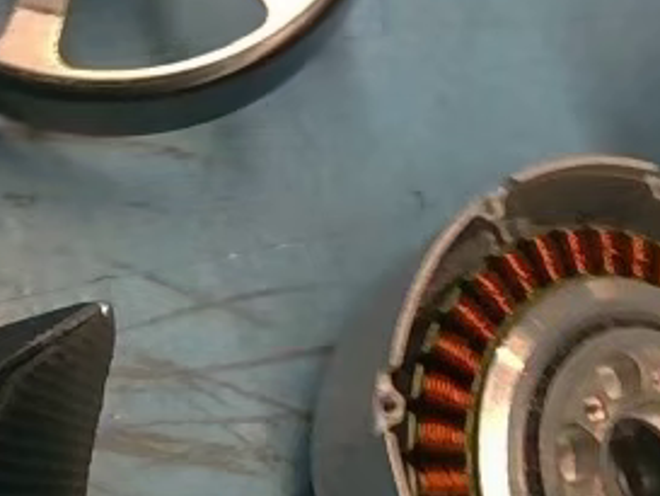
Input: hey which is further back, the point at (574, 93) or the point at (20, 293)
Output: The more distant is the point at (574, 93).
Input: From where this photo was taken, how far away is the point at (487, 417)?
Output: Estimated at 132 mm.
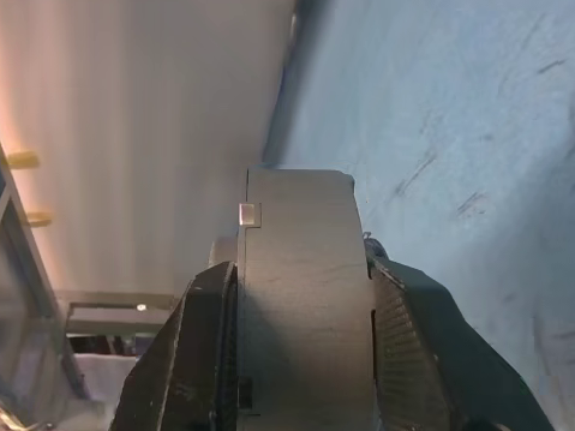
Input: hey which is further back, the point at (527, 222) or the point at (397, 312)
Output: The more distant is the point at (527, 222).
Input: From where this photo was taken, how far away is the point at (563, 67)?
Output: Estimated at 166 mm.
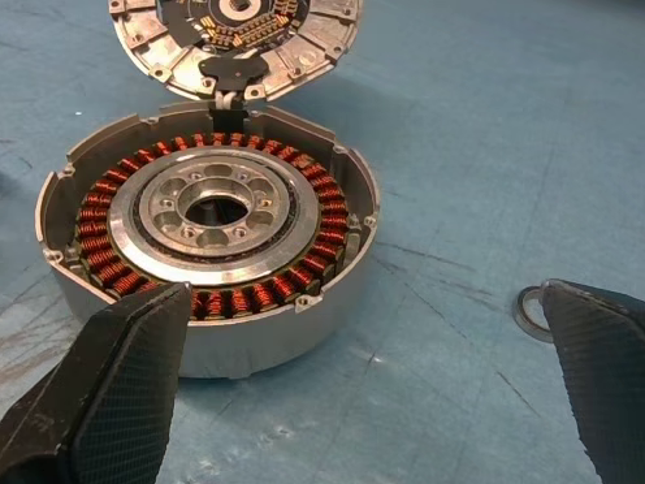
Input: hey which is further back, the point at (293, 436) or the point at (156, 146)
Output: The more distant is the point at (156, 146).
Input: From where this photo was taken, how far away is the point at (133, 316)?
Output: Estimated at 76 mm.
